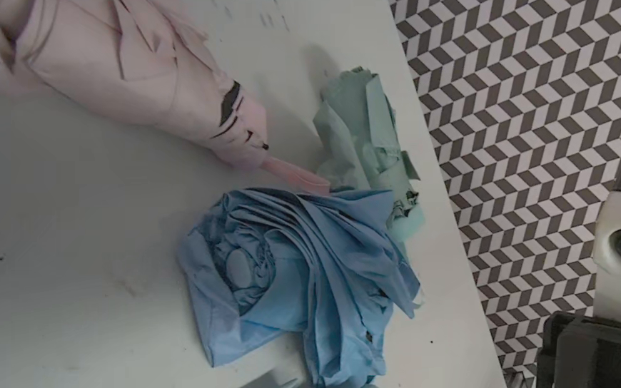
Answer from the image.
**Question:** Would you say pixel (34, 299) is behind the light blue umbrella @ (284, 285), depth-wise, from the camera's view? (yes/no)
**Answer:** No

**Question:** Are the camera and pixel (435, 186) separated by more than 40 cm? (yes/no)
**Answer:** Yes

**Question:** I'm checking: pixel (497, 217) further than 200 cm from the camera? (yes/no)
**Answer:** No

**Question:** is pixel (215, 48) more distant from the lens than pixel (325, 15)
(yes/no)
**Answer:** No

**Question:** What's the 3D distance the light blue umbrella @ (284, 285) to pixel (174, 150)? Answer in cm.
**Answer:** Approximately 10.9 cm

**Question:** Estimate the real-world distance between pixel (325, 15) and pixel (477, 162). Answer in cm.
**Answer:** Approximately 32.2 cm

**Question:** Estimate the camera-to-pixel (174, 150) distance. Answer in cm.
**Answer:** Approximately 36.4 cm

